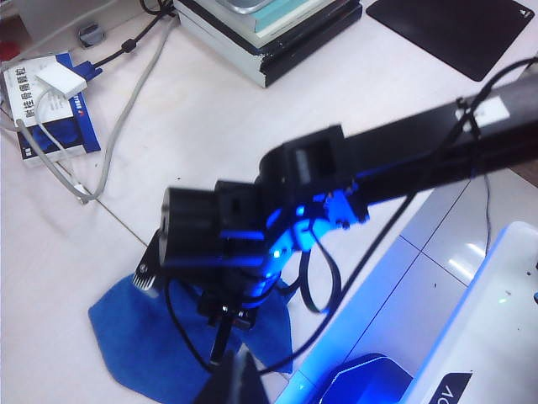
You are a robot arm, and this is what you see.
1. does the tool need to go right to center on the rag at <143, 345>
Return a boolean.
false
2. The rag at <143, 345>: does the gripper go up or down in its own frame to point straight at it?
down
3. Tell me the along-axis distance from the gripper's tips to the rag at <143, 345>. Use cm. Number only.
23.7
